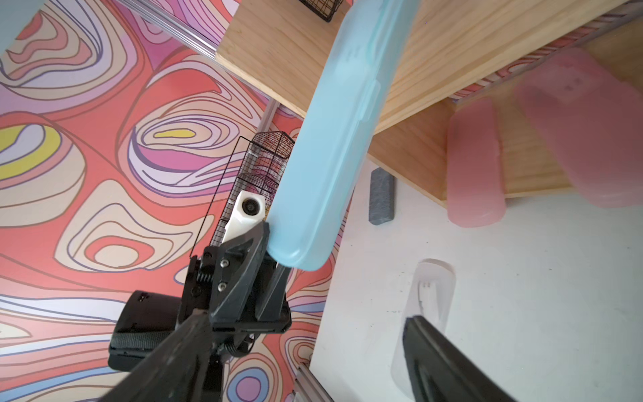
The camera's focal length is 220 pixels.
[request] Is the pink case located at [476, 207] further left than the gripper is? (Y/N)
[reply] N
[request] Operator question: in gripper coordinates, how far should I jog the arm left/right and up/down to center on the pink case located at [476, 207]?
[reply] 248 millimetres to the right; 71 millimetres down
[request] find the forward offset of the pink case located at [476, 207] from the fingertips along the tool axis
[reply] 238 millimetres
